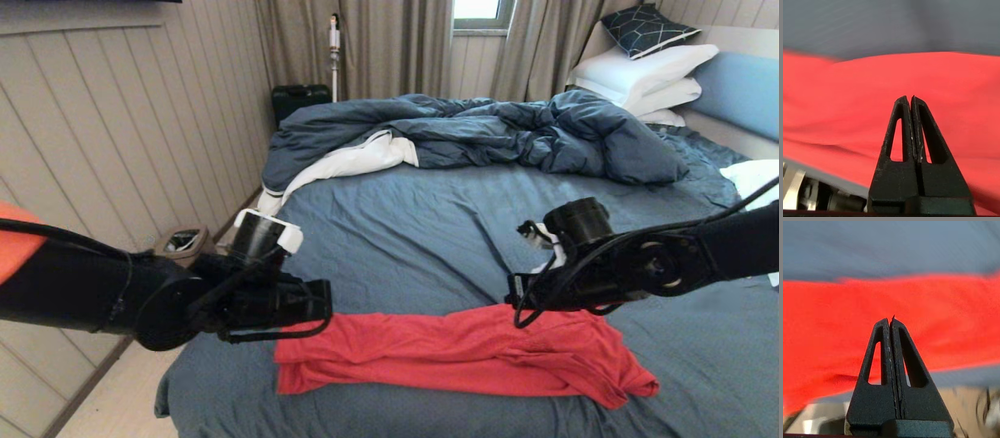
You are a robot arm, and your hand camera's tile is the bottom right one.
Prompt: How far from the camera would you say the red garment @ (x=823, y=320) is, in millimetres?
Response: 208

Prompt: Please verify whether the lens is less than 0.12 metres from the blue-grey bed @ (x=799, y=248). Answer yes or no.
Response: No

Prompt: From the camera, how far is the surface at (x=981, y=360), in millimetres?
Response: 317

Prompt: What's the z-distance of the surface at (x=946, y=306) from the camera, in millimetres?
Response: 282

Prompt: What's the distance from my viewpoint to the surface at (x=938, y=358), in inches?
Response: 11.4

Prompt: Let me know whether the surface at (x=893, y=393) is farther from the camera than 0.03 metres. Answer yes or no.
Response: Yes

